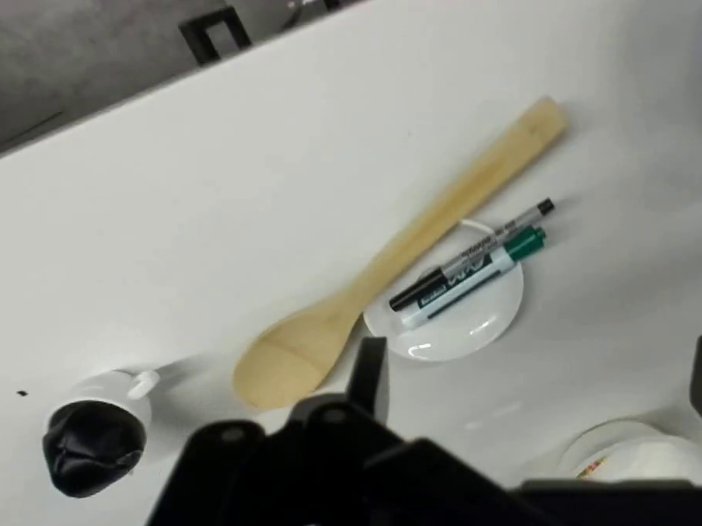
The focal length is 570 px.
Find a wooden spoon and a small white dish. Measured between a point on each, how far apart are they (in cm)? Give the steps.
Wooden spoon: pixel (289, 358), depth ~ 40.5 cm
Small white dish: pixel (473, 323), depth ~ 44.2 cm
Difference in the image plane ~ 13.4 cm
Depth difference = 44.2 - 40.5 = 3.7 cm
Total distance = sqrt(difference in the image plane**2 + depth difference**2) = sqrt(13.4**2 + 3.7**2) = 13.9 cm
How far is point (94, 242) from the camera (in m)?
0.377
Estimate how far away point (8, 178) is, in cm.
35.0
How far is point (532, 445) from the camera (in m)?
0.532
